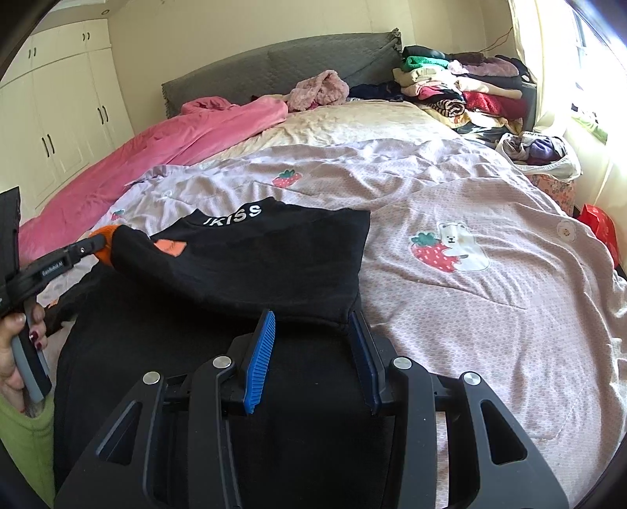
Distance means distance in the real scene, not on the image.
Between the spot at (419,252) and the spot at (199,435), how far is it?
Looks like 25.5 cm.
Any lilac strawberry-print cover in view?
Yep.
Locate a cuff and estimate the distance from the camera (centimeters).
(105,235), 21.0 cm
The spot at (296,297) is how far from the camera?
Looks like 21.3 cm.
If you measured straight from the spot at (242,79) to the sleeve at (255,266) with a ruler, what would you get?
That's roughly 206.3 cm.
